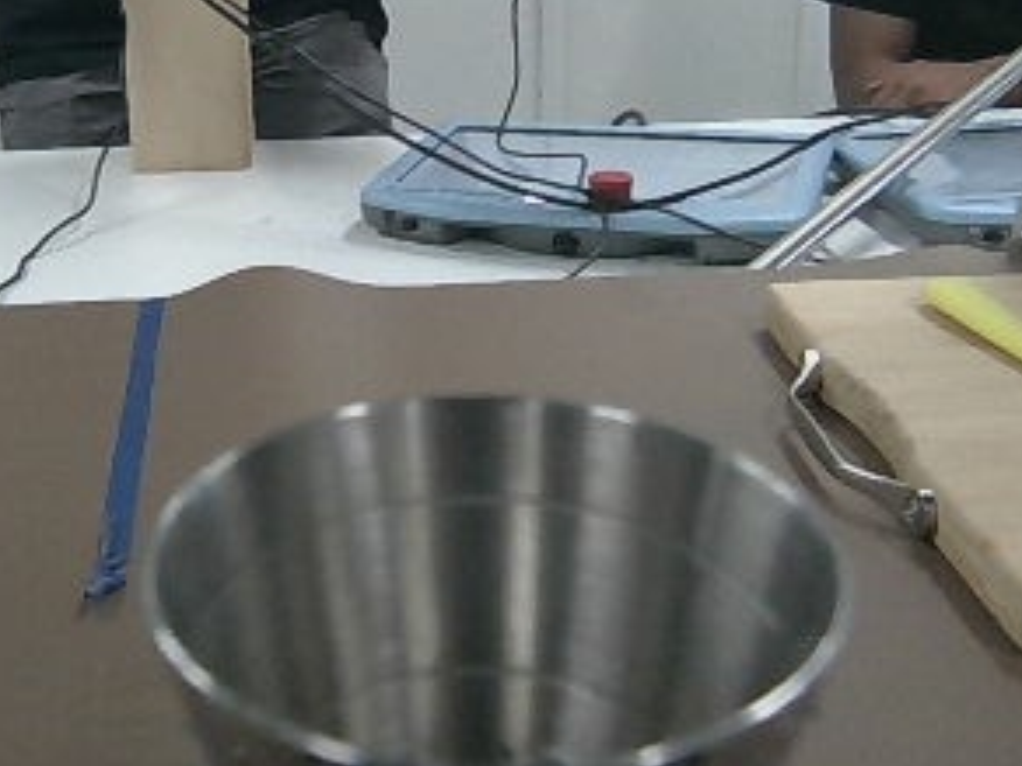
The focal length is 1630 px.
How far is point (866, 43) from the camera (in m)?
1.821
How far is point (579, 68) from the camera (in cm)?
261.5
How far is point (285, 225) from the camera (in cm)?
113.1
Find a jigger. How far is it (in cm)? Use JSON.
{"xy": [495, 645], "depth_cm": 17.5}
